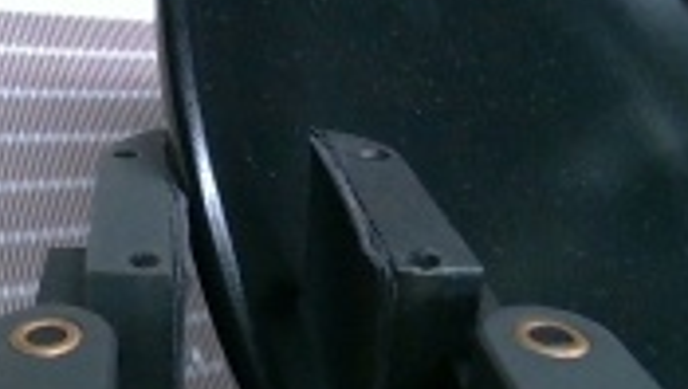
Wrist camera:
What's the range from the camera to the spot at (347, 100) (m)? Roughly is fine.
Approx. 0.16 m.
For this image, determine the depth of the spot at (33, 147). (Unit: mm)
Approx. 199 mm.
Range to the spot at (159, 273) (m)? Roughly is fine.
Approx. 0.07 m.
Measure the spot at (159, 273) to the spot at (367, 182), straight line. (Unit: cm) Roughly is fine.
Approx. 3 cm.
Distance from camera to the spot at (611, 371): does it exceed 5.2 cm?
Yes.
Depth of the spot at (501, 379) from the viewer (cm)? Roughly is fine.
Approx. 7 cm.
